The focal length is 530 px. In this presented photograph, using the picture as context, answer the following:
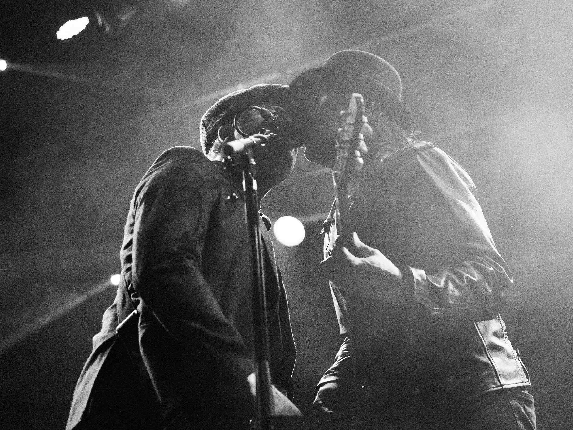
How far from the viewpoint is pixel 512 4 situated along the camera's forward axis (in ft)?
18.6

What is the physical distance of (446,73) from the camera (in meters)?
6.10

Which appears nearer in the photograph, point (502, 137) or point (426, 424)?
point (426, 424)

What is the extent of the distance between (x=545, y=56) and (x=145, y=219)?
5.42 metres

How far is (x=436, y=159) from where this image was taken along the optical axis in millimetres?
2644

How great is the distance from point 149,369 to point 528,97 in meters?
5.55

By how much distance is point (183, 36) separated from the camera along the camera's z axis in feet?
20.0

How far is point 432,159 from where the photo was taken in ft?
8.64

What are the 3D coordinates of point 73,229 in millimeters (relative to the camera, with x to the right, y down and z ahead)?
(-2920, 195, 7344)

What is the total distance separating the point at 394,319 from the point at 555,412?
4624 millimetres

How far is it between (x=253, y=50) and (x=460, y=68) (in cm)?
240

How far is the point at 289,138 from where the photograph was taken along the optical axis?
292 centimetres

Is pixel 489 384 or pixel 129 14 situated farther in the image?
pixel 129 14

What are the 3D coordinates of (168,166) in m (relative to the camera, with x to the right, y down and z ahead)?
(-0.51, -0.21, 2.32)

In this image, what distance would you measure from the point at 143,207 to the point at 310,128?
125cm

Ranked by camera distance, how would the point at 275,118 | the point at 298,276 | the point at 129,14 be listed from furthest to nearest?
the point at 298,276 → the point at 129,14 → the point at 275,118

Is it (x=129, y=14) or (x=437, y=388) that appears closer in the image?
(x=437, y=388)

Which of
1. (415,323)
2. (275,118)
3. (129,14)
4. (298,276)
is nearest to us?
(415,323)

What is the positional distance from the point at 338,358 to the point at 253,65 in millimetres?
4166

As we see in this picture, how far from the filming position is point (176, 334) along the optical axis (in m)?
1.89

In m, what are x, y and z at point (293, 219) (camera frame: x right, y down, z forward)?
(0.10, 0.06, 6.89)

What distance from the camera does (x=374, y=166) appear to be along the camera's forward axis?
9.29 feet

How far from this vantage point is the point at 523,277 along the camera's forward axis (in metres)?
6.24
